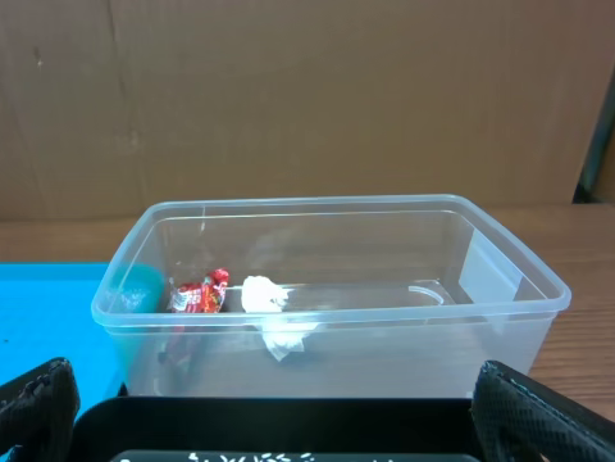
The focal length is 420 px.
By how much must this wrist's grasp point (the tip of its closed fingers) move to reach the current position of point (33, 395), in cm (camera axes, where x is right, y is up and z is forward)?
(-4.4, 0.3, -1.9)

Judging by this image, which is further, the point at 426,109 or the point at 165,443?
the point at 426,109

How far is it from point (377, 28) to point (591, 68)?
0.301 metres

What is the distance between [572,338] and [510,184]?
1.052ft

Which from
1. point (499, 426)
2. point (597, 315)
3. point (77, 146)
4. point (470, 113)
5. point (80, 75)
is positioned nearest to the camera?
point (499, 426)

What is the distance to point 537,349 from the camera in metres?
0.297

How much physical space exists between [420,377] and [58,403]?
0.257m

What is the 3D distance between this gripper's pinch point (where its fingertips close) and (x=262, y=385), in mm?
204

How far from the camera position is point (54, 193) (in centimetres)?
58.0

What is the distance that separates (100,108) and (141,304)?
323mm

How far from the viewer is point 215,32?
1.667 ft

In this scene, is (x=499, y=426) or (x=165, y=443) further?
(x=165, y=443)

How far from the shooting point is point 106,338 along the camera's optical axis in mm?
366

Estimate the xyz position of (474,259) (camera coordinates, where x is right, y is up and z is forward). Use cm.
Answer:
(15.1, -2.6, 39.2)

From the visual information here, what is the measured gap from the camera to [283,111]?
1.848 feet

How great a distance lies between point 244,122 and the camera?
565mm

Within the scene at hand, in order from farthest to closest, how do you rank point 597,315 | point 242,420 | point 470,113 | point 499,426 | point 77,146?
point 470,113 > point 77,146 > point 597,315 > point 242,420 > point 499,426

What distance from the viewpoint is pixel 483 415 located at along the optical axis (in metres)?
0.095

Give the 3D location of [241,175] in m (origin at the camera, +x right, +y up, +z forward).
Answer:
(-0.097, 0.081, 0.599)

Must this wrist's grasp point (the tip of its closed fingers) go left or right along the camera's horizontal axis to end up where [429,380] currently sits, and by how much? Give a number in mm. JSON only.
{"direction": "right", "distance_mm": 93}

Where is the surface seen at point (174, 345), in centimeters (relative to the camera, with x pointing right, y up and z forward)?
(-8.5, -7.3, 26.0)

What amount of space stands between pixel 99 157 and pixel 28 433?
56.4 cm

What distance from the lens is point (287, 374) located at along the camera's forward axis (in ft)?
0.915

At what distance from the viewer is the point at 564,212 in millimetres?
641

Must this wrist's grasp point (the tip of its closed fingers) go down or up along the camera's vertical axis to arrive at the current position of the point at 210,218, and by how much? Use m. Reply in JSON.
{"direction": "up", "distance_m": 0.047}

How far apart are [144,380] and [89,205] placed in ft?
1.329
